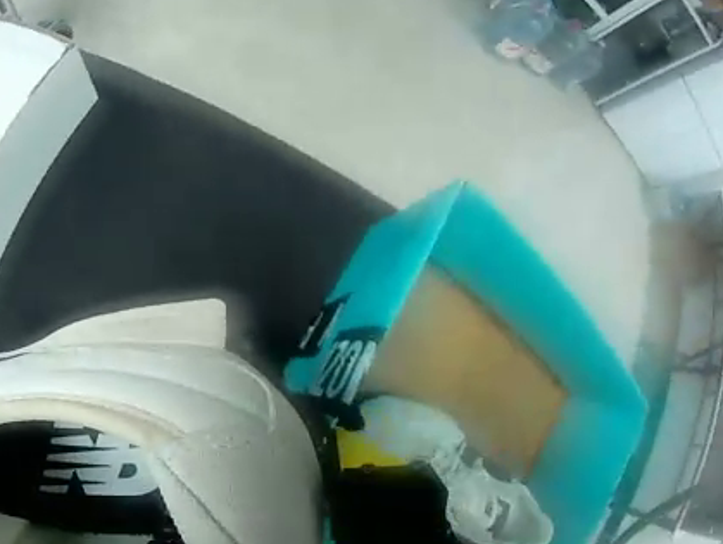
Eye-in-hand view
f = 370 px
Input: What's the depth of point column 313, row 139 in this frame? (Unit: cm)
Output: Looking through the camera, point column 313, row 139 is about 121.0cm away.
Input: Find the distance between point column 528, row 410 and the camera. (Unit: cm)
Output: Point column 528, row 410 is at a depth of 43.7cm.
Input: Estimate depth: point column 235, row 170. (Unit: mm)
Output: Point column 235, row 170 sits 335mm from the camera.
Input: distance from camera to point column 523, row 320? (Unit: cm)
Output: Looking through the camera, point column 523, row 320 is about 37.3cm away.
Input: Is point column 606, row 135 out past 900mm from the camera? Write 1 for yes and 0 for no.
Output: 1
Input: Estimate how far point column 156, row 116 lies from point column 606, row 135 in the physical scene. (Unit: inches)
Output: Point column 606, row 135 and point column 156, row 116 are 110.1in apart.
